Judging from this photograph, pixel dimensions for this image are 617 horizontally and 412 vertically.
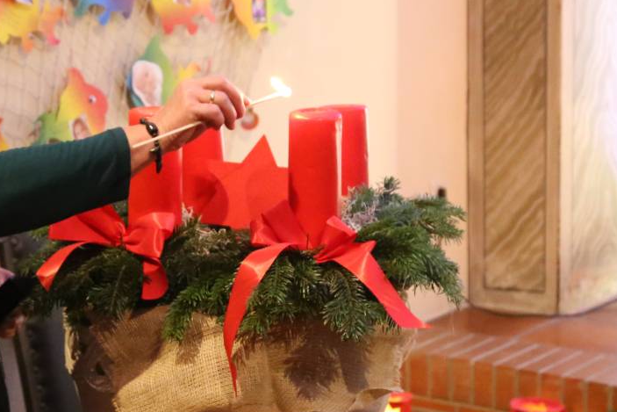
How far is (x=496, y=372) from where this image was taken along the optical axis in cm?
373

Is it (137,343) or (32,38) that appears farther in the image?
(32,38)

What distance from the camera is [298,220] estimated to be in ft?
5.76

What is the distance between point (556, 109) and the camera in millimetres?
4136

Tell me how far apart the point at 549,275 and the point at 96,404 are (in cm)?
260

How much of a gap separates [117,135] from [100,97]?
1282 millimetres

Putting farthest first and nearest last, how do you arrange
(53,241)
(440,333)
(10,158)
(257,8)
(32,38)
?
(440,333) → (257,8) → (32,38) → (53,241) → (10,158)

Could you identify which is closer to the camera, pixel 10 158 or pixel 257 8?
pixel 10 158

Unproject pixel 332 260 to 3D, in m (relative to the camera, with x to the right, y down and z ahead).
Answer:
(0.03, 0.07, 1.71)

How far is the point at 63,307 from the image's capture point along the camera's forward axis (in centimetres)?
187

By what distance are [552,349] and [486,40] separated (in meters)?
0.96

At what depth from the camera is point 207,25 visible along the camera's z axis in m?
3.22

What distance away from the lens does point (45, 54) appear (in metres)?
2.80

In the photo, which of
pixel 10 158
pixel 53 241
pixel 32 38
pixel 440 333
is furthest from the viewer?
pixel 440 333

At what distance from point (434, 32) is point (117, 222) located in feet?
8.03

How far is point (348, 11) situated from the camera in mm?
3745

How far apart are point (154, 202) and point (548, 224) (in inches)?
100

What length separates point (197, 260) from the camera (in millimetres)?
1738

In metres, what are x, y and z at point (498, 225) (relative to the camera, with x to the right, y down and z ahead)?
(0.58, 0.06, 4.28)

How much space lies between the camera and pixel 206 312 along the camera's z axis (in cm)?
169

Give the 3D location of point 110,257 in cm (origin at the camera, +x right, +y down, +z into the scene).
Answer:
(-25, 7, 178)

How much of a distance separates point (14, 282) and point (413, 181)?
90.7 inches
